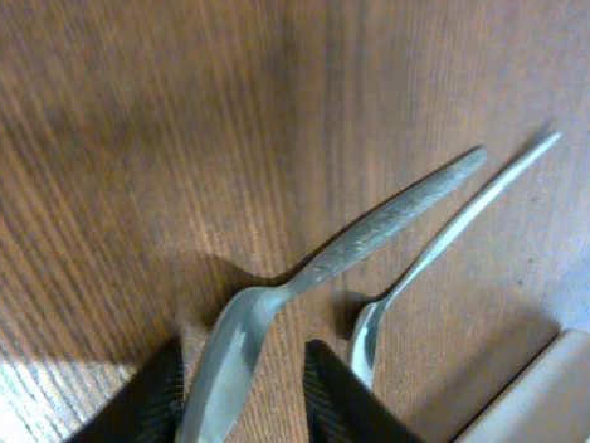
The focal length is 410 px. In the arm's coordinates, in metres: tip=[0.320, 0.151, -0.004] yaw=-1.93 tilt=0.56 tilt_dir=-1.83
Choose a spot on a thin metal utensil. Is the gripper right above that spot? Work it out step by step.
Thin metal utensil: at (366, 327)
Spot straight below the gripper: (233, 351)
Offset right in the picture: about 0.051 m
Offset up in the picture: about -0.015 m (as if seen from straight overhead; perspective puts the point's pixel above the landing spot)
Picture right, in the arm's axes = (cos(yaw), sin(yaw)) = (cos(-1.93), sin(-1.93)) = (-0.352, -0.936)
Picture up, in the arm's axes = (-sin(yaw), cos(yaw)) = (0.936, -0.352)
Move = offset right * picture right + offset up * picture up = 0.051 * (-0.352, -0.936) + (-0.015) * (0.936, -0.352) = (-0.032, -0.042) m
New position = tip + move = (0.320, 0.151) + (-0.032, -0.042) = (0.288, 0.109) m
Distance to move = sqrt((-0.032)^2 + (-0.042)^2) = 0.053 m
Lined up (within 0.02 m)? 0.053 >= 0.02, so no
